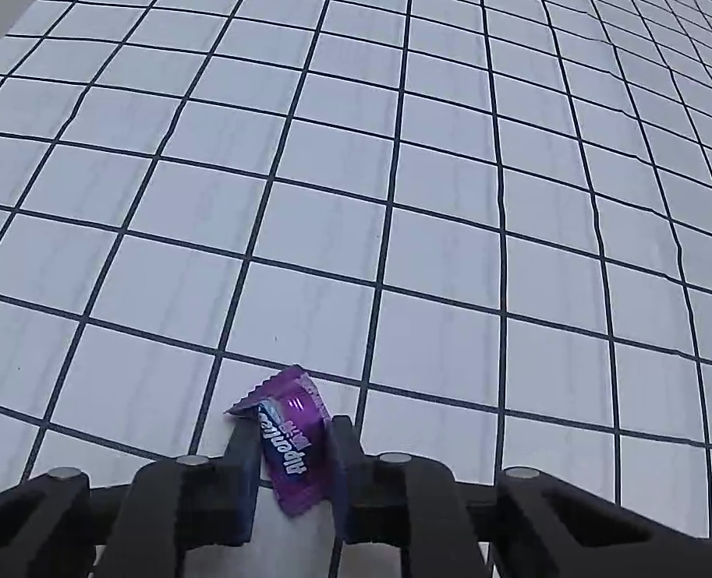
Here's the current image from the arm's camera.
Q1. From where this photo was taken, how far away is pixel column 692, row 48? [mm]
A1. approximately 385 millimeters

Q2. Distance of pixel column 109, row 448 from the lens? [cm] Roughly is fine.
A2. approximately 16 centimeters

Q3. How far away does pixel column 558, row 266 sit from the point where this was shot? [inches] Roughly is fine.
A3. approximately 9 inches

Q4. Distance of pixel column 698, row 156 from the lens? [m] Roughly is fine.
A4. approximately 0.30 meters

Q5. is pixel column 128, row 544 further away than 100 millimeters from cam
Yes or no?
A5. no

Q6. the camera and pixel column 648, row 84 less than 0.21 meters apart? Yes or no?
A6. no

